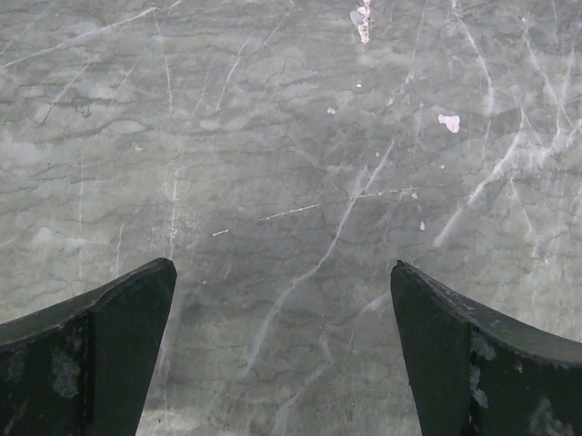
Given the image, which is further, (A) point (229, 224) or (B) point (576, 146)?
(B) point (576, 146)

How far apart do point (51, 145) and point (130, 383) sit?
0.436 ft

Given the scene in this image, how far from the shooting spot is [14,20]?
0.694ft

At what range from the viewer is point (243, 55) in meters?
0.212

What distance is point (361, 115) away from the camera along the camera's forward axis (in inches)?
8.04

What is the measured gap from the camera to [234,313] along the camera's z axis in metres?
0.169

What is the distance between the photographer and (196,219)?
18.1 centimetres

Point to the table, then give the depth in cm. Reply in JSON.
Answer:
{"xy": [276, 136], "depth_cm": 19.7}

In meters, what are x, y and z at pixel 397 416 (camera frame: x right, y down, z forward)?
(0.044, 0.081, 0.159)

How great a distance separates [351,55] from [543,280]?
0.150 meters

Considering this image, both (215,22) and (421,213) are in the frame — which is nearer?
(421,213)

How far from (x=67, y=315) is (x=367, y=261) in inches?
4.90

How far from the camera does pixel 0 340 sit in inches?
2.87

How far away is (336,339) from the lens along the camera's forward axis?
0.549ft

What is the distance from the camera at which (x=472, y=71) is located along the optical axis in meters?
0.218

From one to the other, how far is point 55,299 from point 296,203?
0.112 meters

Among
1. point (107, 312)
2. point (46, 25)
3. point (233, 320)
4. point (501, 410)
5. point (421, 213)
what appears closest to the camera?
point (501, 410)

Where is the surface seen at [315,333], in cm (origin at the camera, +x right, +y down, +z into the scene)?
(1.0, 5.0, 16.8)
